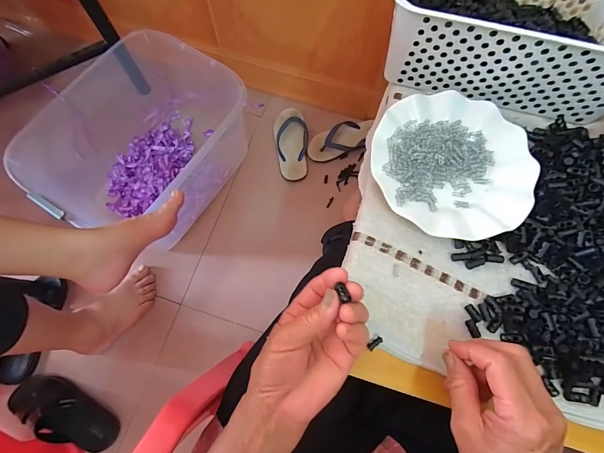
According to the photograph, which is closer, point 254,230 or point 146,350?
point 146,350

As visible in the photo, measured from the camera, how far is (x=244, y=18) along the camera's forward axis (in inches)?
30.87

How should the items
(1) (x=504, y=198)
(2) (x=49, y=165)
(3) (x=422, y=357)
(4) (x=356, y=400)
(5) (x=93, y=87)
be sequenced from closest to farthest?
(3) (x=422, y=357) → (1) (x=504, y=198) → (4) (x=356, y=400) → (2) (x=49, y=165) → (5) (x=93, y=87)

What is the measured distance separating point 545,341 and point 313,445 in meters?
0.284

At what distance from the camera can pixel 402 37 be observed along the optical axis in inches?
14.05

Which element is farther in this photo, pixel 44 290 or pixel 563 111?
pixel 44 290

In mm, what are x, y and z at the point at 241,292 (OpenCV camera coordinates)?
(-175, 194, 927)

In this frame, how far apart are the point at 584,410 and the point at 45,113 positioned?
1073 millimetres

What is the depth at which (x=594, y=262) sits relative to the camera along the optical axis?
1.112ft

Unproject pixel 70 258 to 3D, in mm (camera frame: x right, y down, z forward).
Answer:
(-356, 50, 489)

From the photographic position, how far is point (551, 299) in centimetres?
32.2

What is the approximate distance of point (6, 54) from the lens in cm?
97.0

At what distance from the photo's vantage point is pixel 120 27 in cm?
86.2

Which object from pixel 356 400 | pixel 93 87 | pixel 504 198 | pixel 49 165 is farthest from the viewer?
pixel 93 87

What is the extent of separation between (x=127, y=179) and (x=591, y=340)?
970mm

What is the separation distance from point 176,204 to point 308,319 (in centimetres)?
43.0

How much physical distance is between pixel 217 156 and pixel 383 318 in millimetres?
703

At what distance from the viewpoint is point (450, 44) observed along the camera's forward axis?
342 millimetres

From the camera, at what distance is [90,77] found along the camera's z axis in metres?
0.863

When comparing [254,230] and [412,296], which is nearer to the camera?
[412,296]

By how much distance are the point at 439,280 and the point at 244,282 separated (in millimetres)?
674

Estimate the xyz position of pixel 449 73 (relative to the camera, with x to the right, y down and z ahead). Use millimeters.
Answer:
(175, -182, 378)

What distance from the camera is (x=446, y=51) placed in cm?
35.2
